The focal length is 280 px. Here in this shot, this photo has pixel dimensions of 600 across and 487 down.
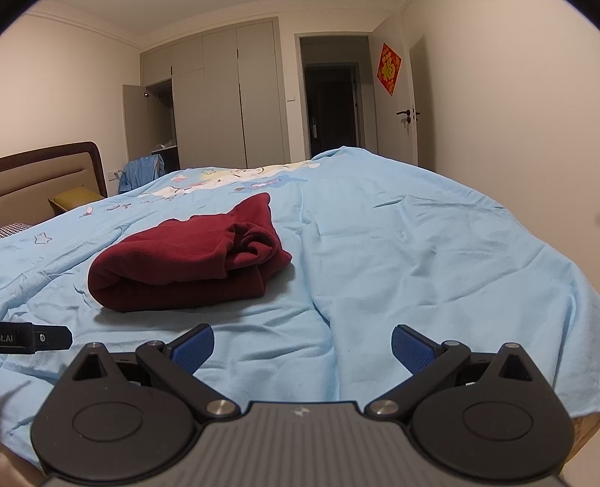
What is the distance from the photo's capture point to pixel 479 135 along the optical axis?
5.066ft

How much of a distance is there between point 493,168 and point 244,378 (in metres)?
1.985

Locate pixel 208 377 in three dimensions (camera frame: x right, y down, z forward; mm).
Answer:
(-71, 88, 185)

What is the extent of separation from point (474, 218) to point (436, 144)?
224.7 centimetres

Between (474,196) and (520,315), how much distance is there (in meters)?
0.427

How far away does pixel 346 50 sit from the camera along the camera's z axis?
3.019 meters

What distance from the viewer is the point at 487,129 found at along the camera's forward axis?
1.429 meters

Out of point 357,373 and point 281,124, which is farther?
point 281,124

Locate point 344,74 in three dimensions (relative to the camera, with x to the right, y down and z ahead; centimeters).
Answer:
(64.9, -301.5, 374.7)

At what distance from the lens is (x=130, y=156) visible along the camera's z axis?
2505 millimetres

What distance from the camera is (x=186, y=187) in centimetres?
135.0

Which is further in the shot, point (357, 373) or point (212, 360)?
point (212, 360)

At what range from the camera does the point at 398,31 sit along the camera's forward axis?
65.38 inches

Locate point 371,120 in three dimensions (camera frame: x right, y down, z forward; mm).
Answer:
(1013, -2104, 3716)

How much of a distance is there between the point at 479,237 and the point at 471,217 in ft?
0.384

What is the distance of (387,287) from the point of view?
0.271m

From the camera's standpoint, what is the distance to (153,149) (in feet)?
9.545

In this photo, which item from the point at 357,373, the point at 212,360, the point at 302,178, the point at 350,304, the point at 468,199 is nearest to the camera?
the point at 357,373

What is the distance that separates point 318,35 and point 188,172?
2164 millimetres

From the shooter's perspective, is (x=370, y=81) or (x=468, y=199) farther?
(x=370, y=81)

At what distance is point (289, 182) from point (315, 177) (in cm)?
9.9

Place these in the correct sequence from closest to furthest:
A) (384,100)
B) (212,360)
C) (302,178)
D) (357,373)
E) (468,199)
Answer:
(357,373) → (212,360) → (468,199) → (302,178) → (384,100)

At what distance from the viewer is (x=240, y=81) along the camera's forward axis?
2.502 metres
